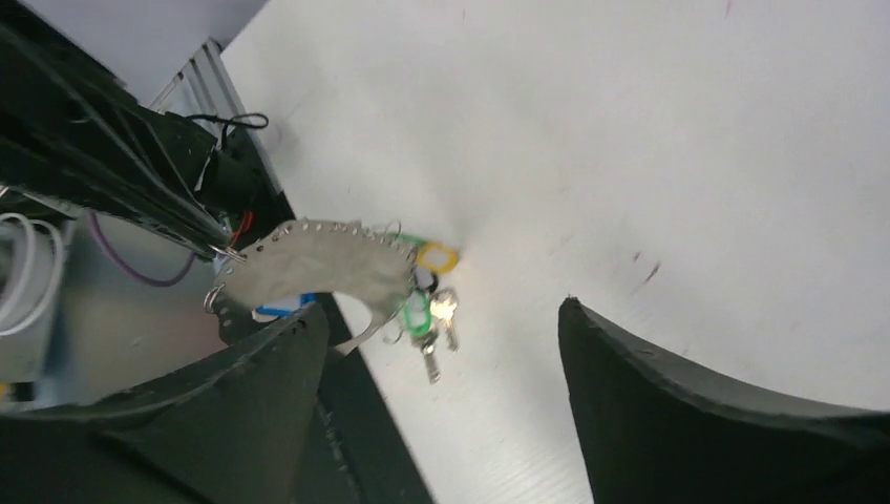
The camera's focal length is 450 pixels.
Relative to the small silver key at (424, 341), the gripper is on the right.
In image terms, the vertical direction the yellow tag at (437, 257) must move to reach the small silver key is down.
